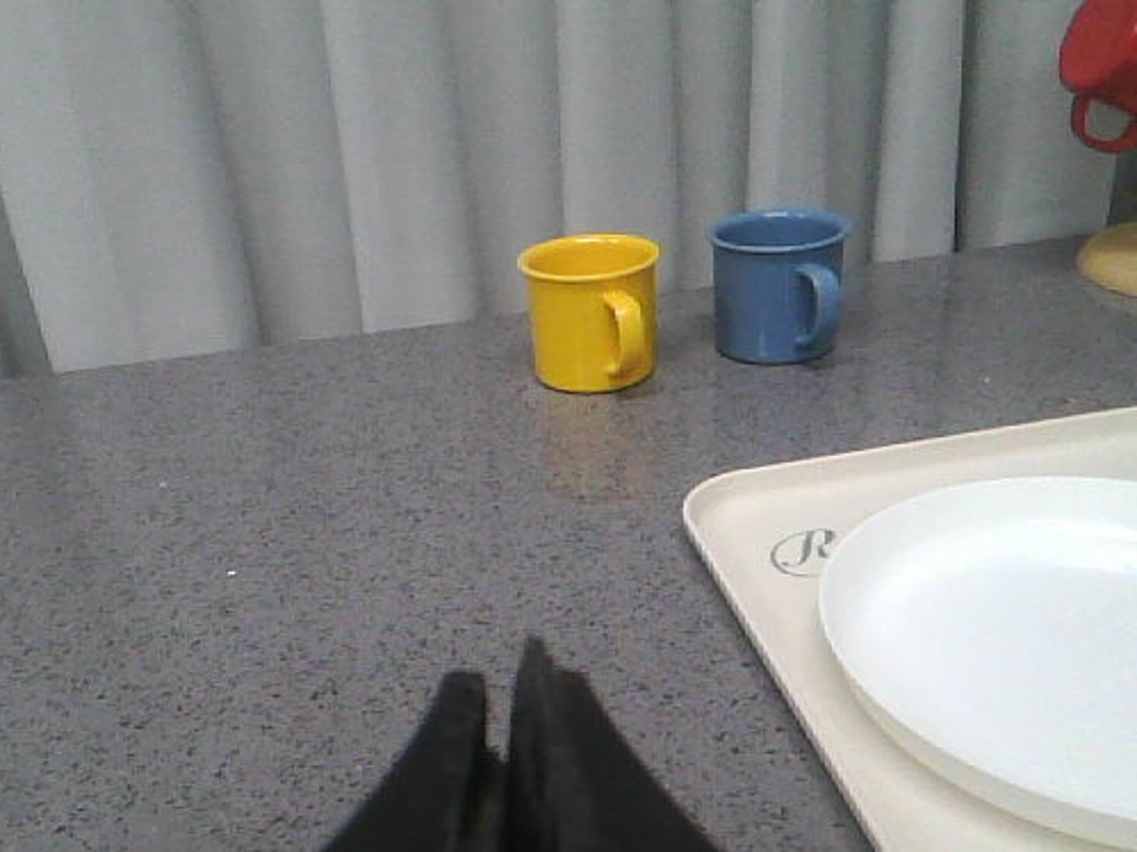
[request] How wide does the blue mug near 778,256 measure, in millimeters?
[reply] 71
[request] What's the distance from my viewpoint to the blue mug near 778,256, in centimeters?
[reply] 58.7
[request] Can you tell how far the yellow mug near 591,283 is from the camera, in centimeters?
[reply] 57.2
